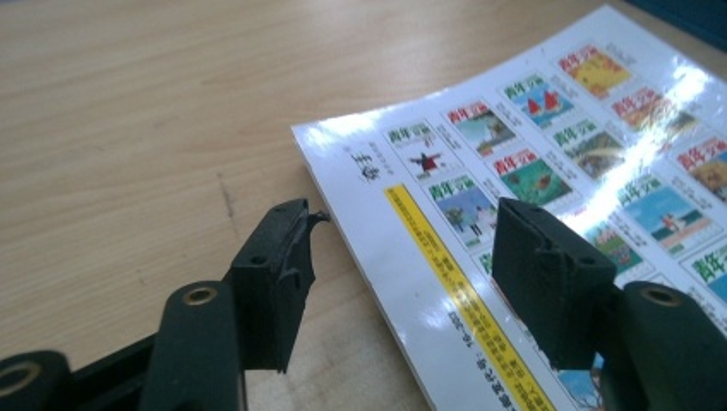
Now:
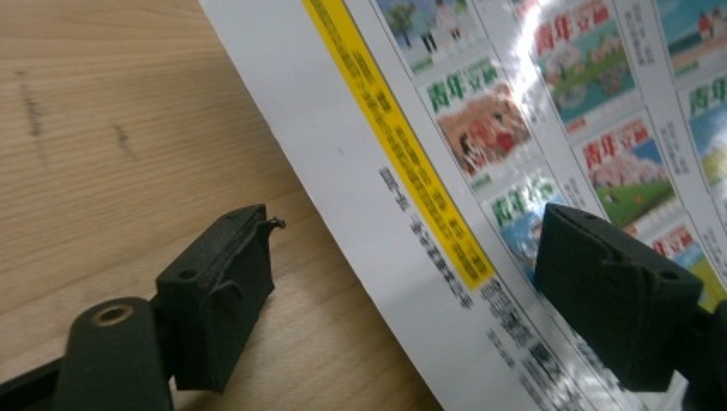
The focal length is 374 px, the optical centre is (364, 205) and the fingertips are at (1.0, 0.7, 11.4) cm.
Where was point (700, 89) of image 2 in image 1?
out of view
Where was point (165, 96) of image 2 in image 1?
[304, 180]
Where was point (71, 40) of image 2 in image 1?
[245, 147]
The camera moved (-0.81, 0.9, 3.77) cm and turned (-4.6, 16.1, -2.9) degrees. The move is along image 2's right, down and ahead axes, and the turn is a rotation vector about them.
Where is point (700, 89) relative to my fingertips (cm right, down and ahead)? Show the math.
Match in image 1: out of view, so can't triangulate
Estimated depth ~ 12.8 cm
Right of the camera = (x - centre x) * depth / focal length = (700 - 364) * 12.8 / 374 = 11.5 cm
Down from the camera = (y - centre y) * depth / focal length = (89 - 205) * 12.8 / 374 = -4.0 cm
From the fingertips = (right, down, depth) - fingertips = (11.5, -4.0, 12.8) - (1.0, 0.7, 11.4) = (10.5, -4.7, 1.4) cm
Between the fingers? no
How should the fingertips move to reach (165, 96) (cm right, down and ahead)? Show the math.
Match in image 1: (304, 180)
Lens distortion: small
Corrected for the turn = (304, 180) rotated by (4.6, -16.1, 2.9) degrees = (189, 140)
Shift in y = 140 - 96 = 44 px
Pixels from centre = 140 - 205 = -65 px
Depth = (focal length * move down - pixels from centre * move ahead) / shift = (374 * 0.9 - (-65) * 3.77) / 44 = (336.6 - (-245.05)) / 44 = 581.65 / 44 = 13.2 cm
Right of the camera = (x - centre x) * depth / focal length = (165 - 364) * 13.2 / 374 = -7.0 cm
Down from the camera = (y - centre y) * depth / focal length = (96 - 205) * 13.2 / 374 = -3.8 cm
From the fingertips = (right, down, depth) - fingertips = (-7.0, -3.8, 13.2) - (1.0, 0.7, 11.4) = (-8.0, -4.5, 1.8) cm
Between the fingers? no
